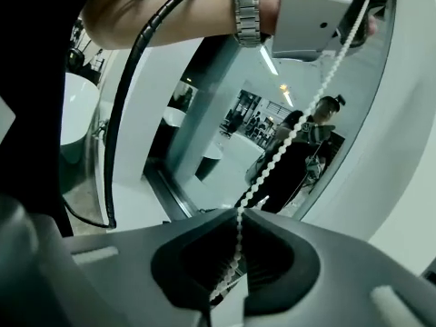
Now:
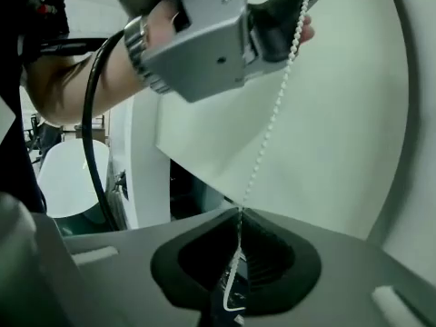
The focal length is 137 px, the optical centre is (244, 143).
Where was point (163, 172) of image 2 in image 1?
[149, 131]
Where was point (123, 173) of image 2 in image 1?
[108, 120]
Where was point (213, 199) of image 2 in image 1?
[185, 172]
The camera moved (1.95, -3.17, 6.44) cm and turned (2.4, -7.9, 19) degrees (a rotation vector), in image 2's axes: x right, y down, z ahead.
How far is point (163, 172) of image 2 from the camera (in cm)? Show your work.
Match in image 1: (149, 131)
Lens distortion: too large to triangulate
Depth by eye ≈ 60.1 cm
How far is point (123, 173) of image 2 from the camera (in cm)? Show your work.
Match in image 1: (108, 120)
Lens distortion: too large to triangulate
Depth by eye ≈ 79.8 cm
